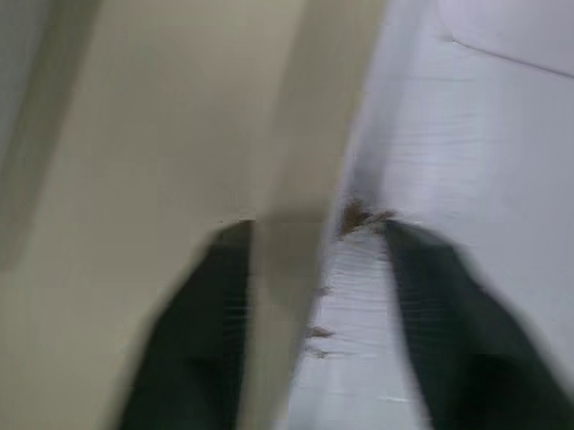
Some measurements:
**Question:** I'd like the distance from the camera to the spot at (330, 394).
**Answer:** 10.2 cm.

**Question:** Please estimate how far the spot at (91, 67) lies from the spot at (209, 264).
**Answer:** 6.6 cm.

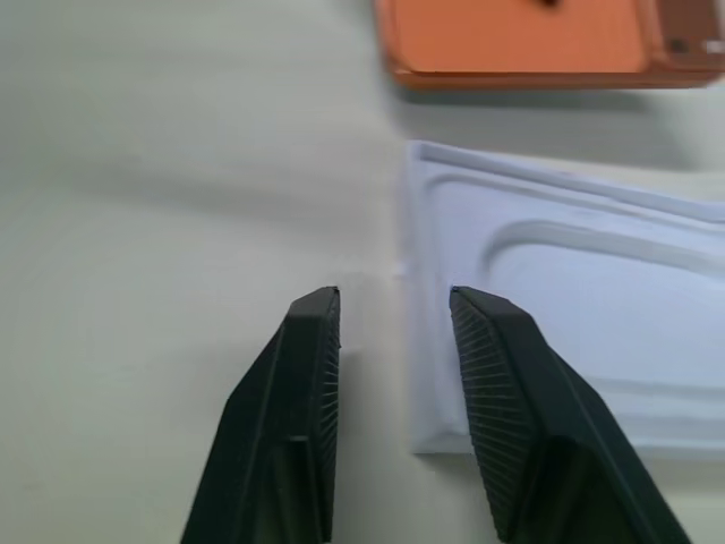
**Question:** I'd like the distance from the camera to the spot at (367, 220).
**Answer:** 13.8 cm.

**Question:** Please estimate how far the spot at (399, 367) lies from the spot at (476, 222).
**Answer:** 4.7 cm.

